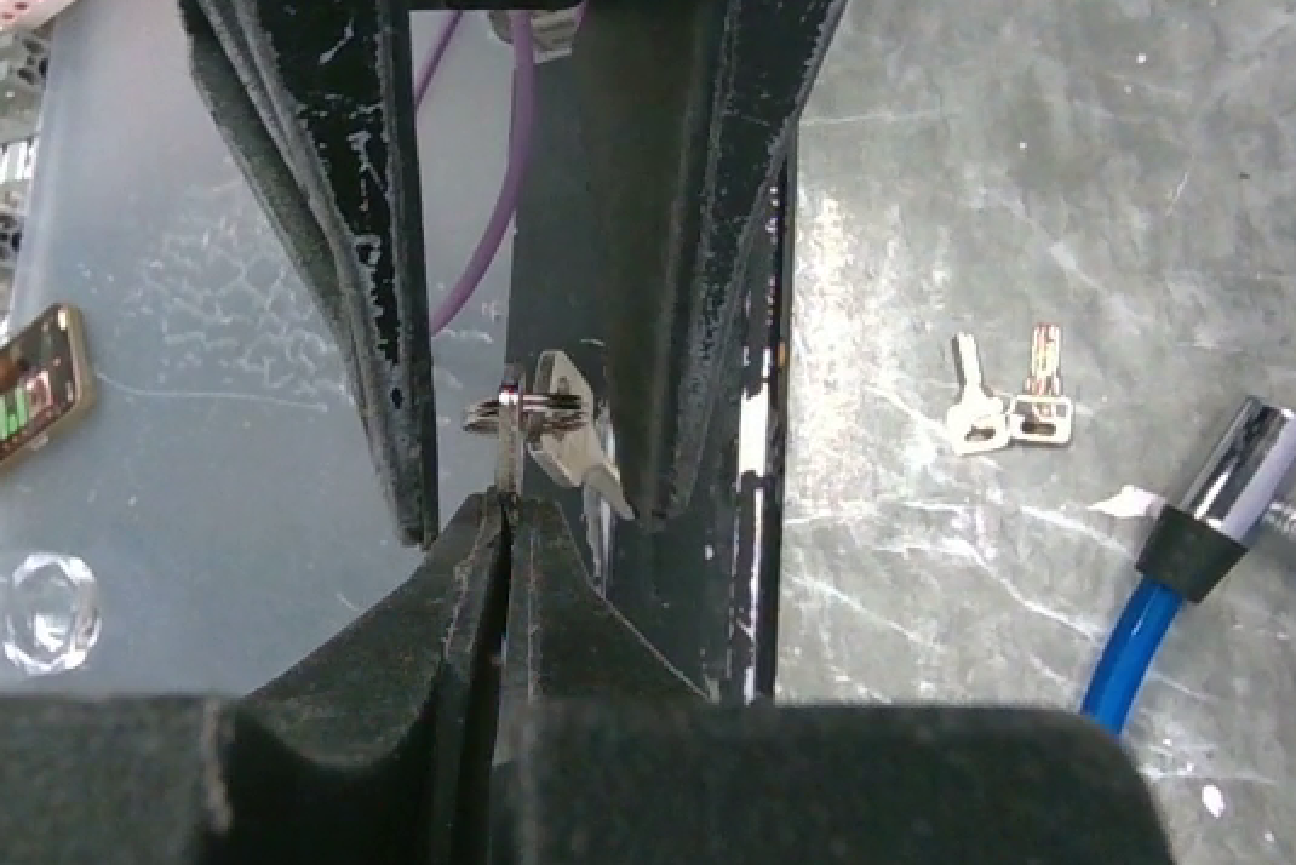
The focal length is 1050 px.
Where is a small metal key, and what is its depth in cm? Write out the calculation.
Pixel: (979, 417)
Opposite edges: (978, 354), (978, 451)
Span in pixels = 451 - 354 = 97 px
Actual span ≈ 3.3 cm
Depth = focal length · actual span / span in pixels = 1050 · 3.3 / 97 = 35.7 cm
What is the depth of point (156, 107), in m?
0.623
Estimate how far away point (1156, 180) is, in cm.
33.9
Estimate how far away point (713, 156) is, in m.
0.116
